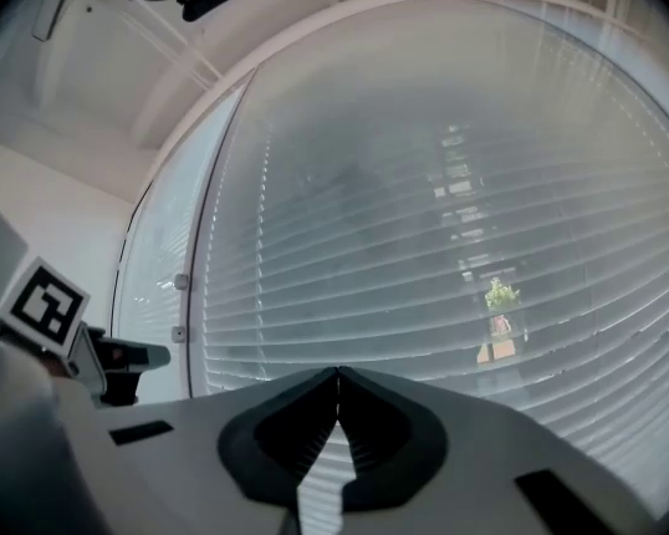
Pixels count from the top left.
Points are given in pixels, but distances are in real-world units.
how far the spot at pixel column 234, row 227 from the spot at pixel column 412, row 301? 0.31 m
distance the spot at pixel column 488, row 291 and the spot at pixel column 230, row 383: 0.35 m
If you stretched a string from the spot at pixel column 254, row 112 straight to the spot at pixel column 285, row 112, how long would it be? 0.18 m
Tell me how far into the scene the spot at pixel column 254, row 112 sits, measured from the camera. 0.45 m
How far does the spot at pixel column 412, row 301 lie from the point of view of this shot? 0.17 m
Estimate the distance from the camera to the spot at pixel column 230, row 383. 0.23 m
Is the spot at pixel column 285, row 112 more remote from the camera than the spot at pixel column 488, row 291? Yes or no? yes
